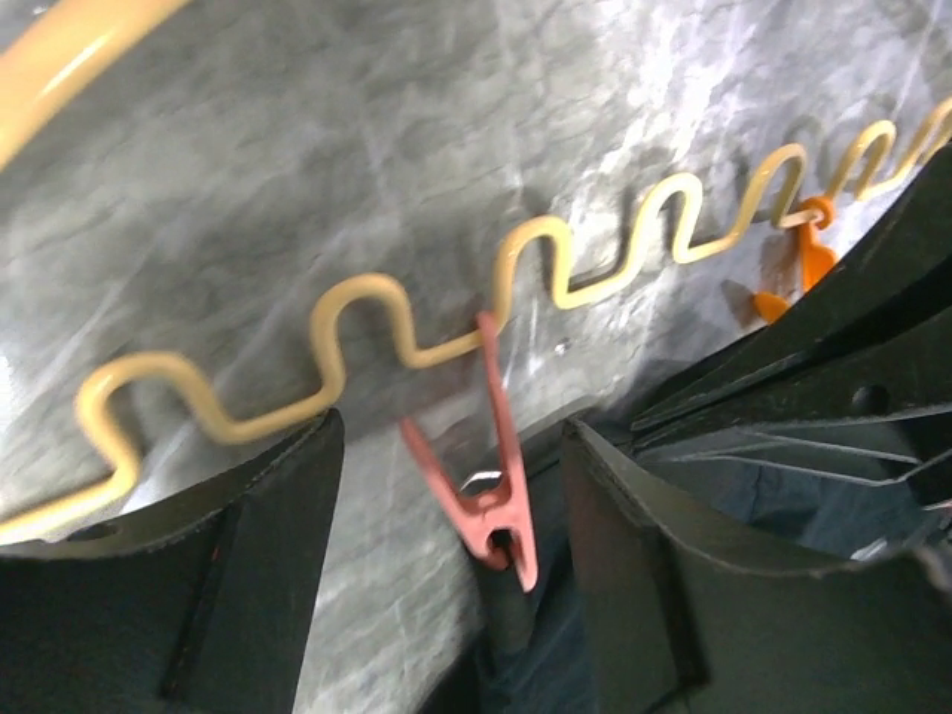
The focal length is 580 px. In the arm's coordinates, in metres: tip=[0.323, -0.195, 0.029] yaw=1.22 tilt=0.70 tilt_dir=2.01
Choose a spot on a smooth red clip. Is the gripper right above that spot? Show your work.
Smooth red clip: at (491, 499)
Going straight down, the gripper lands at: (419, 400)
Offset right in the picture ~ 0.013 m
Offset up in the picture ~ -0.026 m
Picture right, in the arm's axes = (cos(yaw), sin(yaw)) = (cos(1.22), sin(1.22)) = (0.344, 0.939)
Picture up, in the arm's axes = (-sin(yaw), cos(yaw)) = (-0.939, 0.344)
Move = offset right * picture right + offset up * picture up = 0.013 * (0.344, 0.939) + (-0.026) * (-0.939, 0.344) = (0.029, 0.003) m
Target = tip + move = (0.323, -0.195) + (0.029, 0.003) = (0.352, -0.192) m
Length of the move = sqrt(0.029**2 + 0.003**2) = 0.029 m
Lined up (within 0.02 m)? 0.029 >= 0.02, so no
